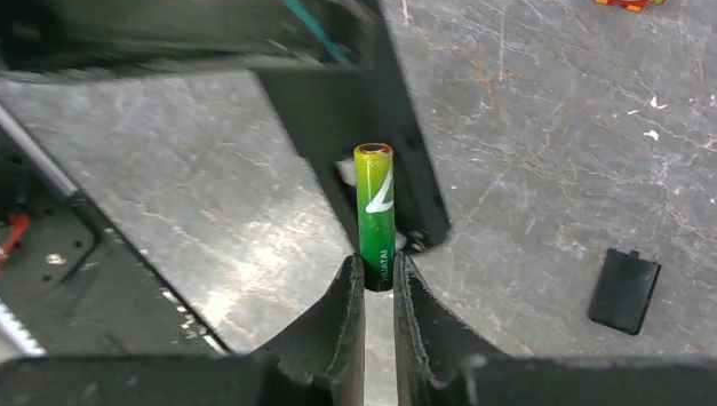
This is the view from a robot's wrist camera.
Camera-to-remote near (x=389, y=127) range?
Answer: 14.2 centimetres.
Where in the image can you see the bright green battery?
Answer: (x=374, y=207)
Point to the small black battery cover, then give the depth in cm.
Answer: (x=624, y=289), 35.4 centimetres
